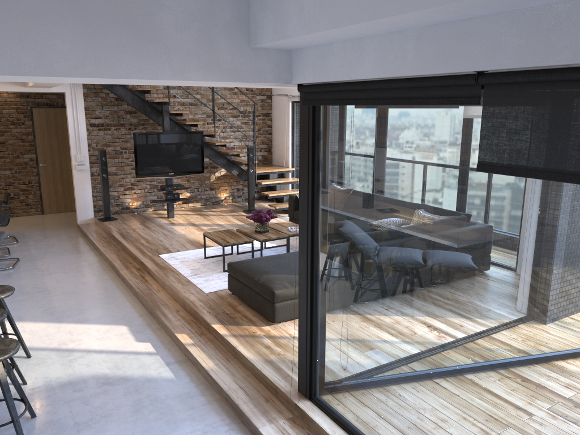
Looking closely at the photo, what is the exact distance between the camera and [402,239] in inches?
97.5

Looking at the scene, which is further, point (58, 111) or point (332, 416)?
point (58, 111)

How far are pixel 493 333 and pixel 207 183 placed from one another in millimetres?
8386

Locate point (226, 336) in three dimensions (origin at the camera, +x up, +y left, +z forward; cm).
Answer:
(-96, 55, 433)

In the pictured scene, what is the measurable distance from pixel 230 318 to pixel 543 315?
10.6 ft

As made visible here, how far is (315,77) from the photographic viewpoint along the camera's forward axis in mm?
2655

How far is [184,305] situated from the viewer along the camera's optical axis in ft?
16.9

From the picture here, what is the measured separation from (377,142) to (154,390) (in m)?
2.60

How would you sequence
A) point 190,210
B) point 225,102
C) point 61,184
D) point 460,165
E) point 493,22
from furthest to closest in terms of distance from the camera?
1. point 61,184
2. point 190,210
3. point 225,102
4. point 460,165
5. point 493,22

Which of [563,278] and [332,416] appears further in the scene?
[332,416]

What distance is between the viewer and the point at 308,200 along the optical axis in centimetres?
310

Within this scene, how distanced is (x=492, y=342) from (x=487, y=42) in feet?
3.90

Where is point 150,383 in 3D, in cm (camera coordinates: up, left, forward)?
(-125, 110, 396)

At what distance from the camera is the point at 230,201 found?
33.9 feet

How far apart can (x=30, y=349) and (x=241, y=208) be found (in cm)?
561

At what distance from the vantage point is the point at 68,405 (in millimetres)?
3663

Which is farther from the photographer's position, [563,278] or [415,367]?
[415,367]

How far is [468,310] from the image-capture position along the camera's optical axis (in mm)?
2181

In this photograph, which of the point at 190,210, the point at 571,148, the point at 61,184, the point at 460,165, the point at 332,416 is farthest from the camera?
the point at 61,184

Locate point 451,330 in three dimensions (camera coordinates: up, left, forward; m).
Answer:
(-0.48, -0.73, 2.28)

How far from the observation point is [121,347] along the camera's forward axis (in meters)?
4.55

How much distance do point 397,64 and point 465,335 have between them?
1.22m

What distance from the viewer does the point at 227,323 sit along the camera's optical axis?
4.59m
